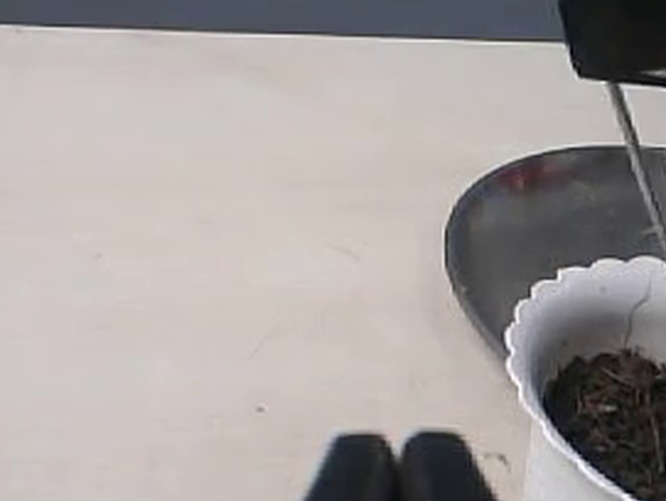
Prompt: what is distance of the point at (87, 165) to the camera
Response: roughly 56.4 cm

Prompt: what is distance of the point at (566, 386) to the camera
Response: roughly 38.0 cm

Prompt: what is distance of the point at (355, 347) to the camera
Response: roughly 47.2 cm

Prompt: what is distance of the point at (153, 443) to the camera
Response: roughly 41.3 cm

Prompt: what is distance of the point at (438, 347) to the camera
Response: roughly 47.9 cm

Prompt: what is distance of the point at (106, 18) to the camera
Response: roughly 97.5 cm

